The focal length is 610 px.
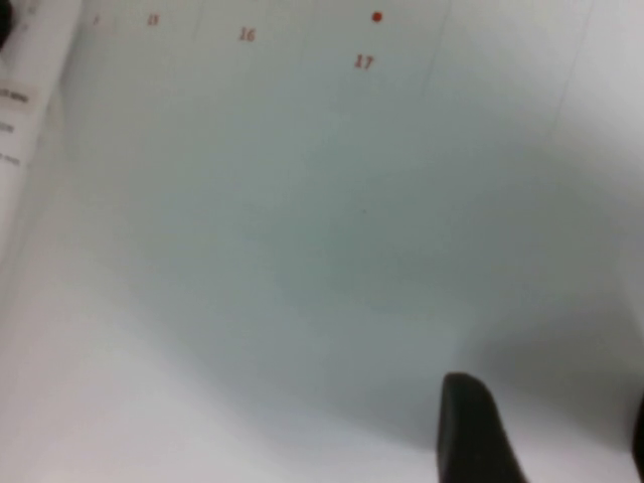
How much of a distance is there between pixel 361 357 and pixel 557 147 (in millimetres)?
65

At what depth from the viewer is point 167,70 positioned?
0.17m

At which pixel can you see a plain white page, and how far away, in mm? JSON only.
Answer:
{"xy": [303, 253], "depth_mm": 153}

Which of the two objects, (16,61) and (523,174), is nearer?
(523,174)

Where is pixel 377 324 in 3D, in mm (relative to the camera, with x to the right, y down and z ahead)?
(14, 17, 145)

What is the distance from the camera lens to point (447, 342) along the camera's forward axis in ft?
0.46

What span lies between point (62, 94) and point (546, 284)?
0.489ft

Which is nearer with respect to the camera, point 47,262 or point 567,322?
point 567,322

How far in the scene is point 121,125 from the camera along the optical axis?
177mm

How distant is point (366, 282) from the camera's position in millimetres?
146

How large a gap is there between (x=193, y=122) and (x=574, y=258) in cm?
10.3

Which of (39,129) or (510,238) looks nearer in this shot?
(510,238)

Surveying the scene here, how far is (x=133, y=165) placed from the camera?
0.17 meters

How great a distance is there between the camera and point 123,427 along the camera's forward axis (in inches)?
6.58

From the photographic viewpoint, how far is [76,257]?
0.584 feet

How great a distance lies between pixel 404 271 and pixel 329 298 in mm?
20

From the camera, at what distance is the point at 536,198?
0.14 m

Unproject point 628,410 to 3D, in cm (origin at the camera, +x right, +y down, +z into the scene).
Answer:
(6.4, 3.2, 12.7)
